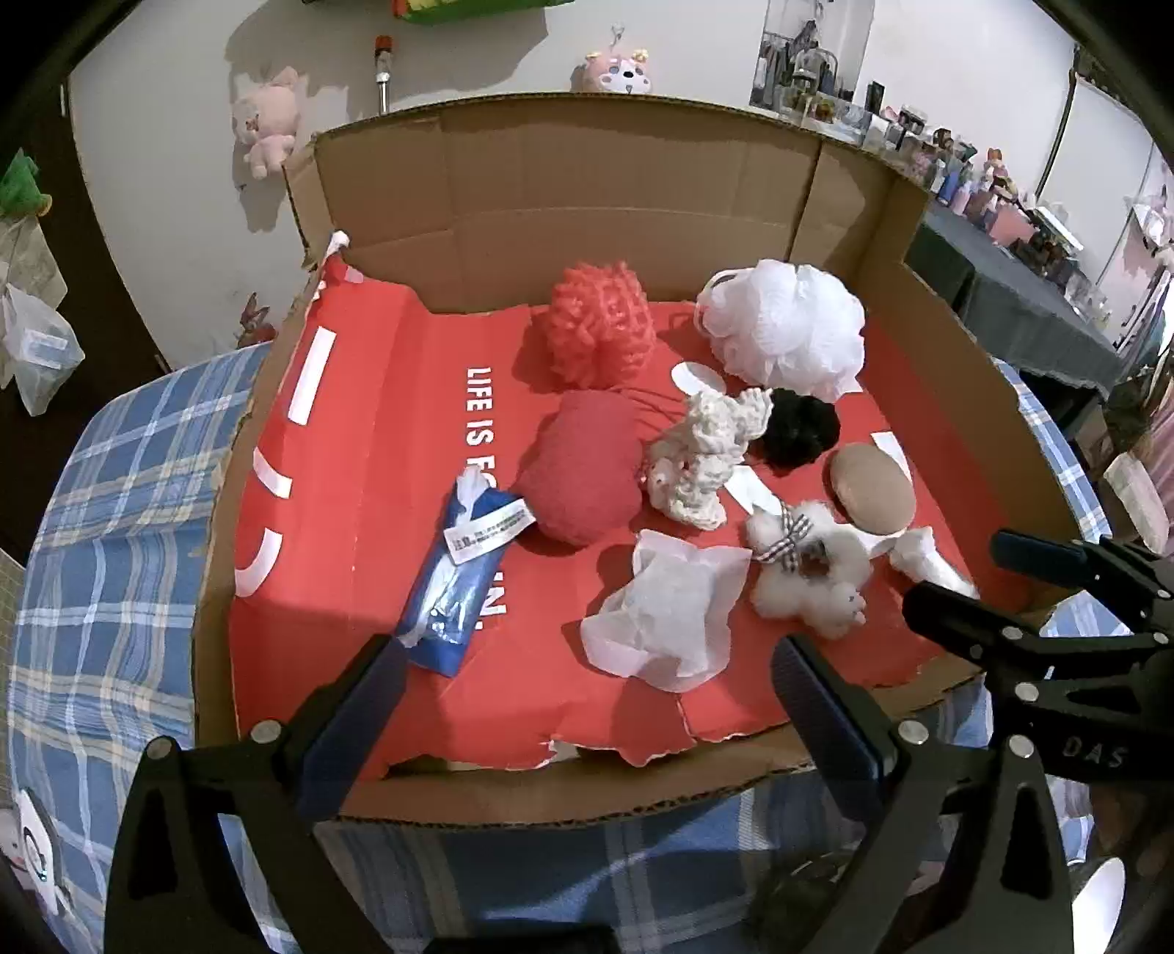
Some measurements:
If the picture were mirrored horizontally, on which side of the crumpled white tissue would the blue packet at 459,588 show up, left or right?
right
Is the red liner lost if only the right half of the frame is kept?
yes
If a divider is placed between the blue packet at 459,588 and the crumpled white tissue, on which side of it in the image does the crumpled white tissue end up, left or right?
right
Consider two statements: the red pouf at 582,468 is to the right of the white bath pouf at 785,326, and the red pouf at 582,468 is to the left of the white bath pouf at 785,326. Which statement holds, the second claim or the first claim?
the second claim
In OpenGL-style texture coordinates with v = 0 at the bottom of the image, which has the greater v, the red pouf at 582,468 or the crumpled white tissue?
the red pouf
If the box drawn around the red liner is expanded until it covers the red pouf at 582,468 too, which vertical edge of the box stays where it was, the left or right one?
left
